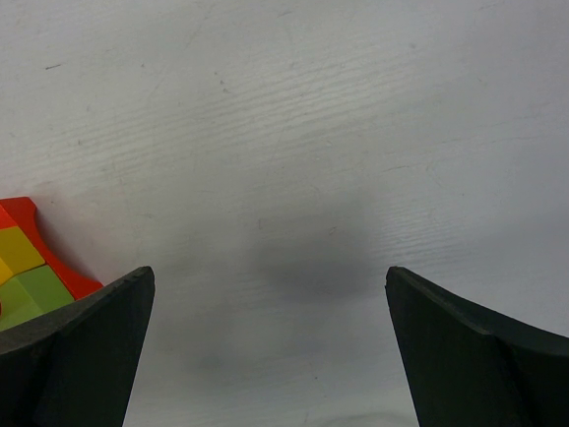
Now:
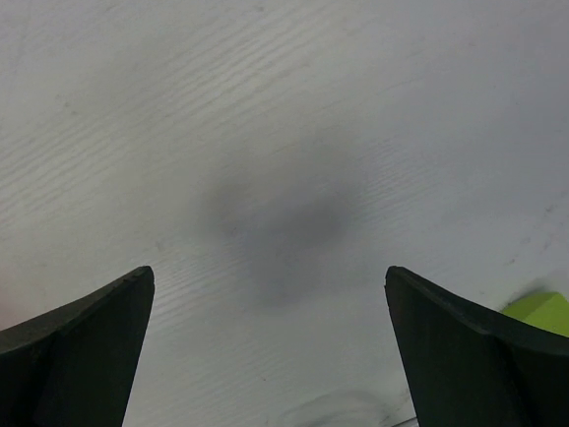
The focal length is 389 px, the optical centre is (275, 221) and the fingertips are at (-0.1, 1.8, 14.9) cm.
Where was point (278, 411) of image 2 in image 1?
[322, 417]
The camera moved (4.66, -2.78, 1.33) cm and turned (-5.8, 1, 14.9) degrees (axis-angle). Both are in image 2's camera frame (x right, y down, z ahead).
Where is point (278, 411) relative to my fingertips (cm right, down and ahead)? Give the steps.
In image 1: (322, 417)
Lens distortion: small
Without the rotation = (322, 417) rotated by (5.8, -1, -14.9) degrees = (355, 353)
Shift in x = 355 - 278 = 77 px
Pixels from centre = 355 - 275 = 80 px
Depth = (focal length × move right - pixels from centre × move ahead) / shift = (389 × 4.66 - 80 × 1.33) / 77 = (1812.74 - 106.4) / 77 = 1706.34 / 77 = 22.2 cm
Right of the camera = (x - centre x) × depth / focal length = (278 - 275) × 22.2 / 389 = 0.2 cm
Down from the camera = (y - centre y) × depth / focal length = (411 - 221) × 22.2 / 389 = 10.8 cm
Offset = (right, down, depth) - fingertips = (0.2, 10.8, 22.2) - (-0.1, 1.8, 14.9) = (0.3, 9.0, 7.3) cm
Would the fingertips close on that exact spot? no
